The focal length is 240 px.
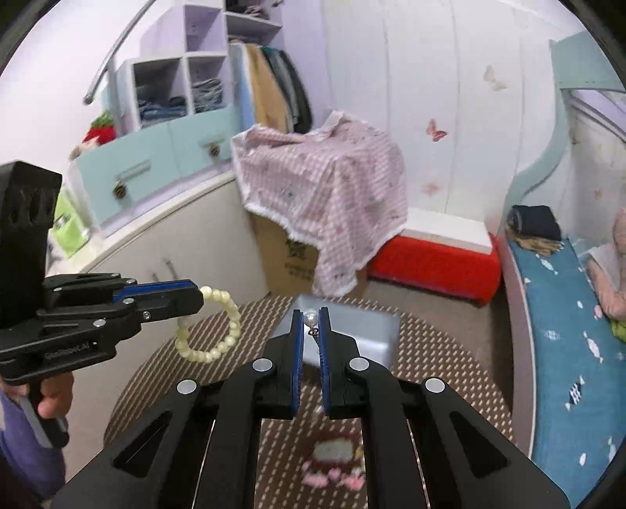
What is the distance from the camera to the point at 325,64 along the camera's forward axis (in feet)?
3.461

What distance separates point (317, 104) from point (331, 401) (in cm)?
150.5

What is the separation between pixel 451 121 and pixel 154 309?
1.467 m

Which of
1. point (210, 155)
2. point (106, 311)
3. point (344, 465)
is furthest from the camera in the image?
point (210, 155)

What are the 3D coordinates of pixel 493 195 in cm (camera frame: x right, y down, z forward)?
(109.6, -38.4, 108.4)

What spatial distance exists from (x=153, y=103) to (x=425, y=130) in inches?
52.35

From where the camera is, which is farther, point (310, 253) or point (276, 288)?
point (276, 288)

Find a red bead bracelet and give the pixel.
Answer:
(333, 454)

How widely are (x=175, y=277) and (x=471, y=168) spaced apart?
1.557 metres

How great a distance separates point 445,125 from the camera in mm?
1024

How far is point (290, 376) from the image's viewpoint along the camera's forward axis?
78mm

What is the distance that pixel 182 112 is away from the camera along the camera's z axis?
0.720 meters

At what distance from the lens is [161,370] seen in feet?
0.996

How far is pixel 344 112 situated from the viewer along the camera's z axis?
3.911 ft

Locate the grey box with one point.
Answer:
(364, 329)

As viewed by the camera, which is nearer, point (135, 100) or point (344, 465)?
point (344, 465)

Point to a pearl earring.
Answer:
(310,318)

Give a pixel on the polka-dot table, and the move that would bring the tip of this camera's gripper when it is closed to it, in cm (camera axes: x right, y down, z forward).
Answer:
(450, 352), offset (20.5, 9.7, 16.1)

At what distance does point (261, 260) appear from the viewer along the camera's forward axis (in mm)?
1221

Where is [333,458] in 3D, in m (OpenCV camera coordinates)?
(0.028, 0.218, 0.200)

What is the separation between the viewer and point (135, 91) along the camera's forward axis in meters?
0.539
